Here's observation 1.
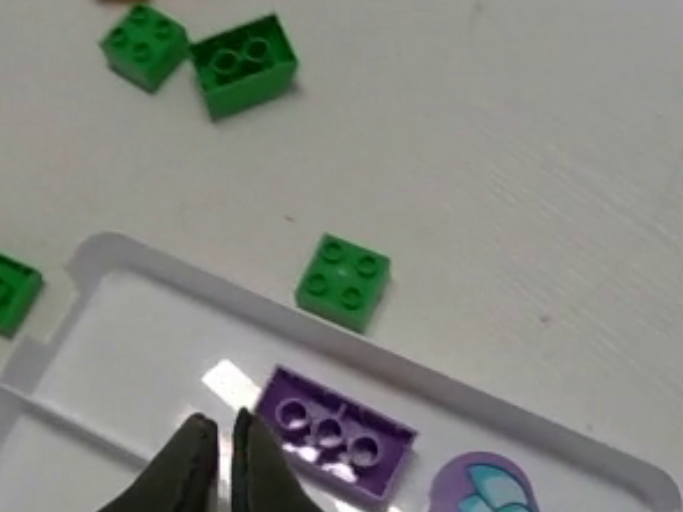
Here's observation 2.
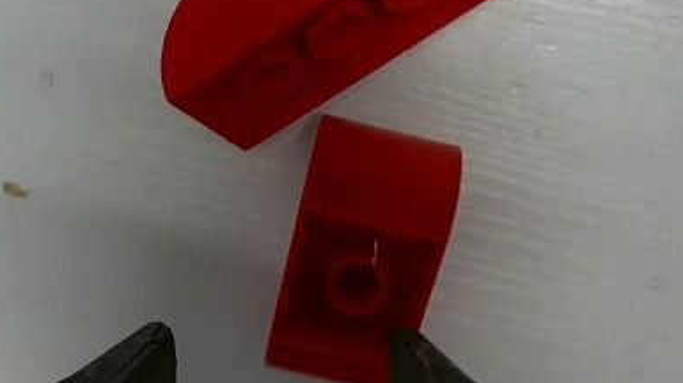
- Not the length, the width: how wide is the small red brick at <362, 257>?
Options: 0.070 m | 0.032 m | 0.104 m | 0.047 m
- 0.032 m
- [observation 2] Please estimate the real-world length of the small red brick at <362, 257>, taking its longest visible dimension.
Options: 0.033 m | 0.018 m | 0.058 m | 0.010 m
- 0.058 m
